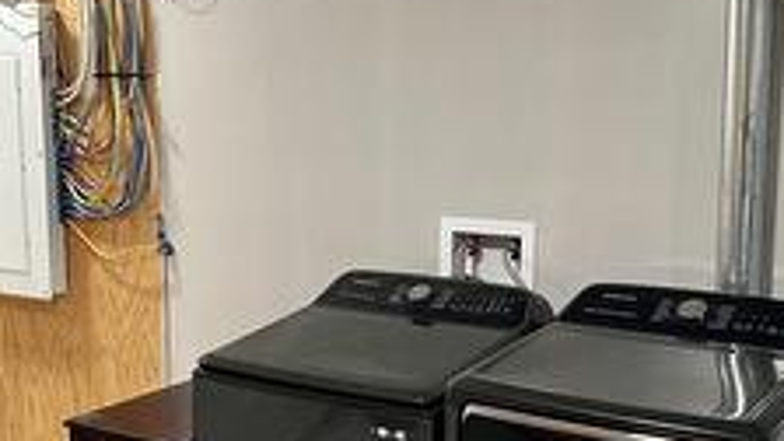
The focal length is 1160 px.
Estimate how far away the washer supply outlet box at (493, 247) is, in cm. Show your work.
Endpoints: (438, 252), (535, 252)
Physical size ≈ 26.4 cm
Size in the image = 535 - 438 = 97 px
Depth = focal length × physical size / size in the image = 1160 × 26.4 / 97 = 315.7 cm
